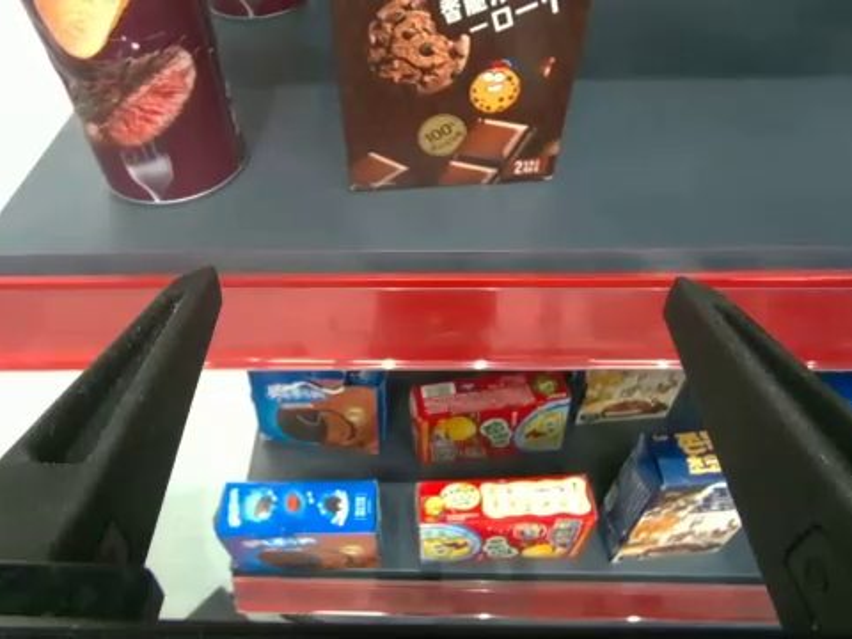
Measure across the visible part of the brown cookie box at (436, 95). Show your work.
Real size ≈ 8.4 cm
Edges: (341, 95), (568, 95)
Apparent size = 568 − 341 = 227 px
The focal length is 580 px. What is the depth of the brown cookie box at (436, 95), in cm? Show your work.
Distance = focal length × real size ÷ apparent size = 580 × 8.4 ÷ 227 = 21.5 cm
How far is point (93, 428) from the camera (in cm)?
8.6
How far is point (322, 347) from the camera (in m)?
0.233
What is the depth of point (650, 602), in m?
0.507
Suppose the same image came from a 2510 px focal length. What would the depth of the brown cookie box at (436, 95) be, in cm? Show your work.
Distance = focal length × real size ÷ apparent size = 2510 × 8.4 ÷ 227 = 92.9 cm
